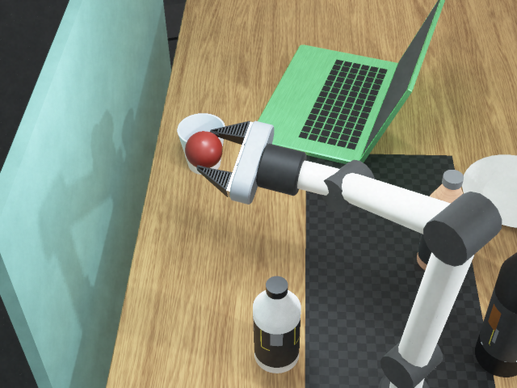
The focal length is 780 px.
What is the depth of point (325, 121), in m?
1.52
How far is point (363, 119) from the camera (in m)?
1.53
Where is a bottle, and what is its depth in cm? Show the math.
Location: (276, 326)
Endpoints: (253, 324), (300, 324)
Apparent size = 300 - 253 = 47 px
Actual size ~ 6.5 cm
Depth = focal length * actual size / apparent size = 780 * 6.5 / 47 = 107.9 cm
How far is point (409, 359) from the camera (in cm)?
99.2
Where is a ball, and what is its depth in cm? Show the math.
Location: (203, 149)
Endpoints: (185, 149), (222, 149)
Apparent size = 222 - 185 = 37 px
Actual size ~ 5.5 cm
Depth = focal length * actual size / apparent size = 780 * 5.5 / 37 = 115.9 cm
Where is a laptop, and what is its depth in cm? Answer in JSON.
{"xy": [343, 98], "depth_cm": 157.3}
